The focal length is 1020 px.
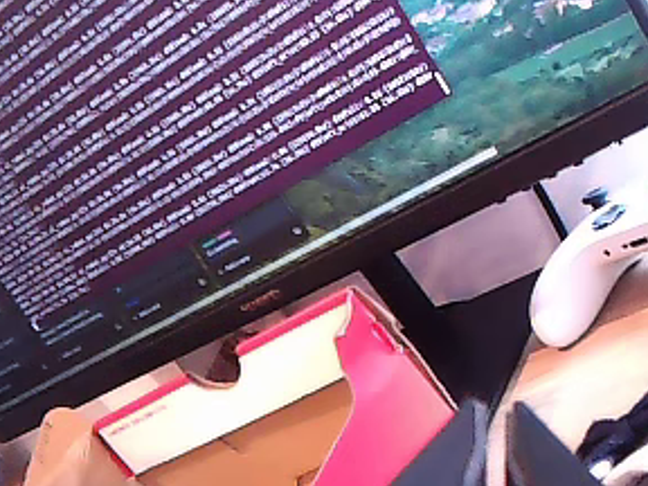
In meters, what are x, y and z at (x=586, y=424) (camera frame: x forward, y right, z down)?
(0.491, 0.127, 0.089)

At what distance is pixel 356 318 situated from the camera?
1.578 ft

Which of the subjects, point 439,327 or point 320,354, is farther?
point 439,327

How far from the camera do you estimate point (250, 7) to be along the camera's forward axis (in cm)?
52.7

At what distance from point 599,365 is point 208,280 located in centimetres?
23.3

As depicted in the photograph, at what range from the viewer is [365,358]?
1.542ft

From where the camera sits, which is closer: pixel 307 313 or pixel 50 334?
pixel 307 313

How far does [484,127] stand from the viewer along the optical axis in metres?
0.498

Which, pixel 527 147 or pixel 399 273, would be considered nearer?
pixel 527 147

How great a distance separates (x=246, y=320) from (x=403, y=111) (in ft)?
0.573

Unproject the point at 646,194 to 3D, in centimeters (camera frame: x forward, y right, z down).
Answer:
(57.2, 18.5, -2.8)

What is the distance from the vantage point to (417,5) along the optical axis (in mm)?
486

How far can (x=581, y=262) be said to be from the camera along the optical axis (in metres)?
0.572

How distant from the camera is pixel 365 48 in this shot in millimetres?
507

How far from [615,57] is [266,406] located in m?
0.255

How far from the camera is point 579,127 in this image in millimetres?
480

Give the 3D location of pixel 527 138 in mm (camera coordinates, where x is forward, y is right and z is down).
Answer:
(492, 99, -51)

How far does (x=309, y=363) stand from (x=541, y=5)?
0.213m

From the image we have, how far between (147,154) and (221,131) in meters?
0.055

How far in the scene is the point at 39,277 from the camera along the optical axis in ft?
2.242

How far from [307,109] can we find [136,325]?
0.203 m
